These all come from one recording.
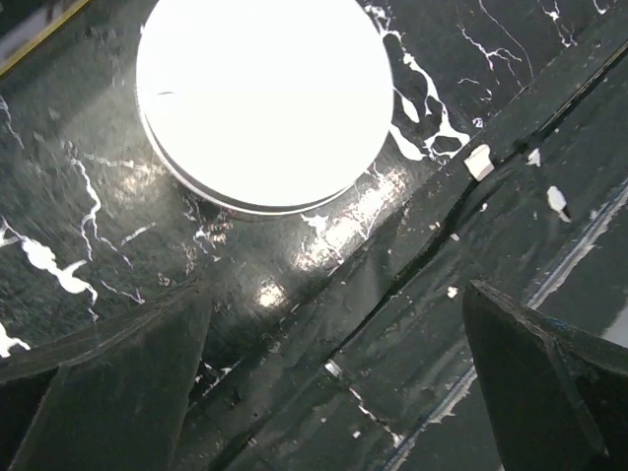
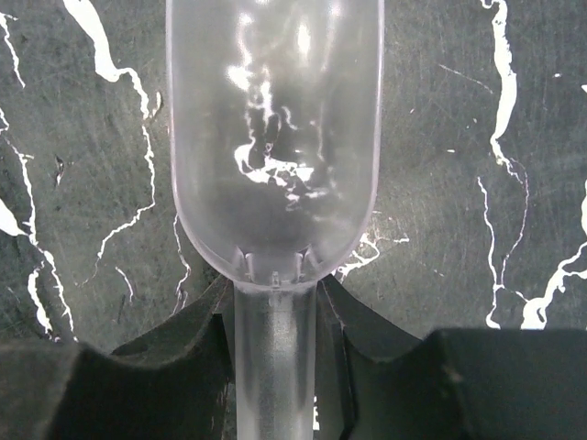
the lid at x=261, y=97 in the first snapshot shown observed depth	0.136 metres.
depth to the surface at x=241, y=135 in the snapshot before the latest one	0.134 metres.
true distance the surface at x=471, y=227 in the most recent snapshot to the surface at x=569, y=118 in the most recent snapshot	0.054 metres.
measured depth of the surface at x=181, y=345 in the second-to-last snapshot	0.126 metres.
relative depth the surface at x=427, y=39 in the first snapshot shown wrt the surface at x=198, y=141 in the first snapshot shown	0.096 metres.
